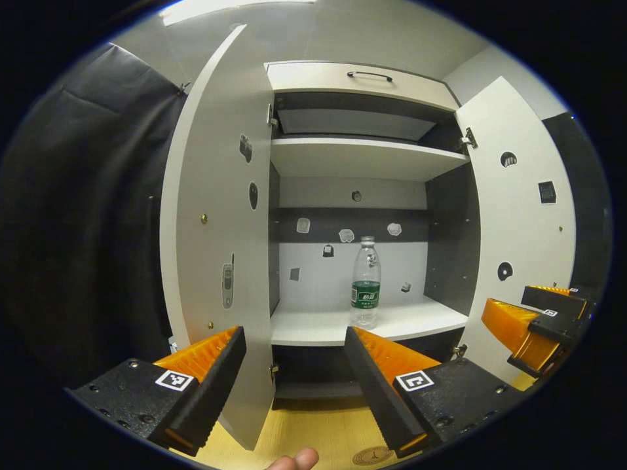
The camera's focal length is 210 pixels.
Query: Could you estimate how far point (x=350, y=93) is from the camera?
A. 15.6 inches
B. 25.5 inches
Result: A
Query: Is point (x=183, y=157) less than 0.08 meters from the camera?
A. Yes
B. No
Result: B
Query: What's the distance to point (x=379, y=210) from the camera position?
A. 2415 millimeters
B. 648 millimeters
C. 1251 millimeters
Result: B
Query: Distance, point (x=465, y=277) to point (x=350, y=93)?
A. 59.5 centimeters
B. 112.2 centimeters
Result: A
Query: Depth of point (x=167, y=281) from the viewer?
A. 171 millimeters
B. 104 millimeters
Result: B
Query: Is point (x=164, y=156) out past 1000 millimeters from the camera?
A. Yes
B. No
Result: B
